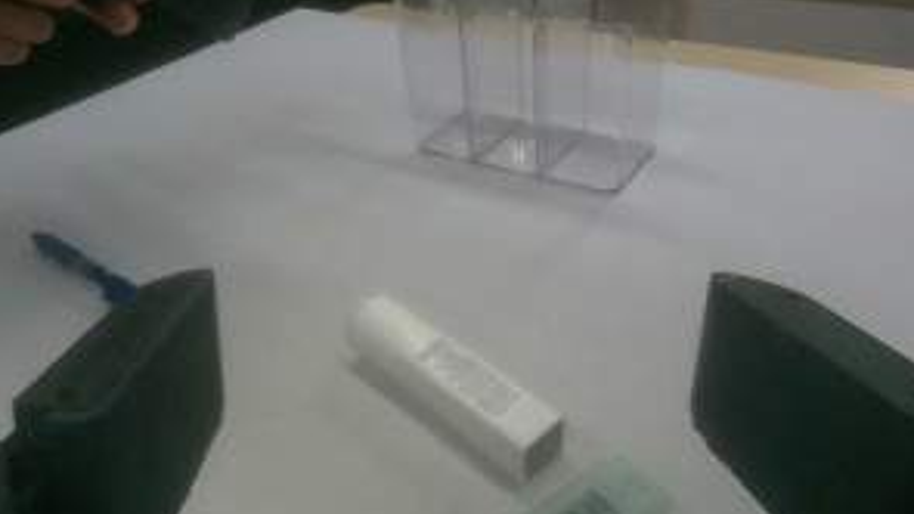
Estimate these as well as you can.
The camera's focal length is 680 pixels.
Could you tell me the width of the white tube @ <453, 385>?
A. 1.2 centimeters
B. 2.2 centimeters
B
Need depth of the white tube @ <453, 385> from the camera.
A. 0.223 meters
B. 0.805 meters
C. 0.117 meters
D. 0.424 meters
A
